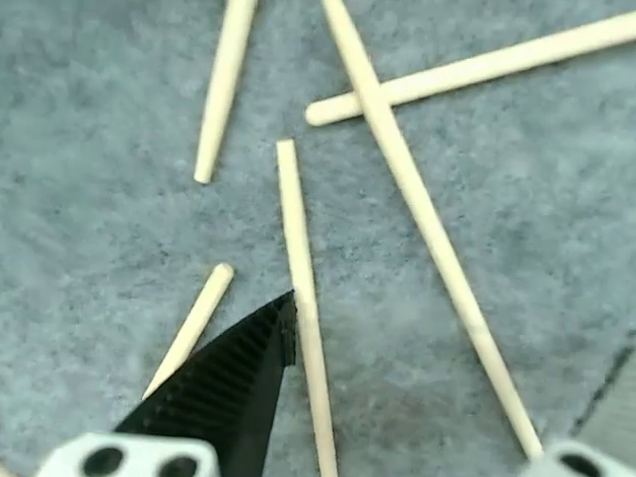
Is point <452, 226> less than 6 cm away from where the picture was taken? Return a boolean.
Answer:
false
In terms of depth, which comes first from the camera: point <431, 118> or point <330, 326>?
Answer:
point <431, 118>
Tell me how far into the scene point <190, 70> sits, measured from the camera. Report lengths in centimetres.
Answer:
approx. 12.5 cm
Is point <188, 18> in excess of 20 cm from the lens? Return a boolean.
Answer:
false
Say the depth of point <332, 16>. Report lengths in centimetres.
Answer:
approx. 11.4 cm
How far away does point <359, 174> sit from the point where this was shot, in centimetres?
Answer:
approx. 13.2 cm
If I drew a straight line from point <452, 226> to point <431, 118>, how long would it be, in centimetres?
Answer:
approx. 3.2 cm
